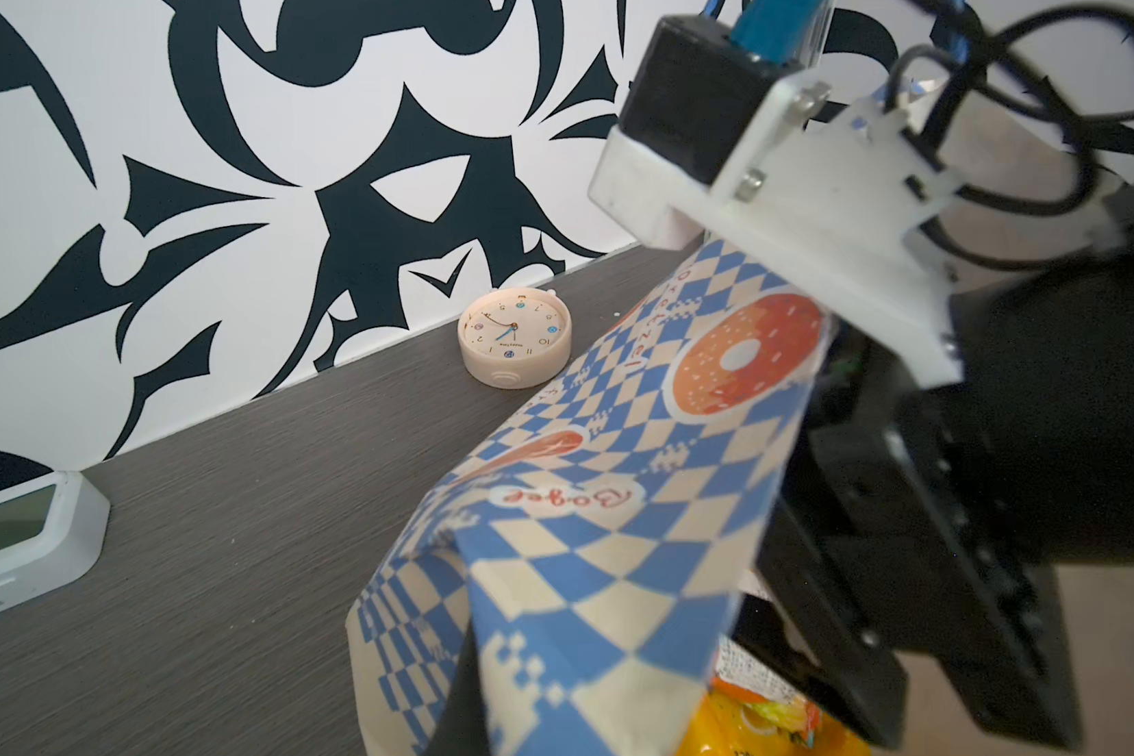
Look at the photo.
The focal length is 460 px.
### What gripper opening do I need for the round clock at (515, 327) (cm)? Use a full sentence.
The true width of the round clock at (515, 327) is 12.0 cm.

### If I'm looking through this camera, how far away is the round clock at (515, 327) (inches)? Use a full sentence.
In this image, the depth of the round clock at (515, 327) is roughly 19.8 in.

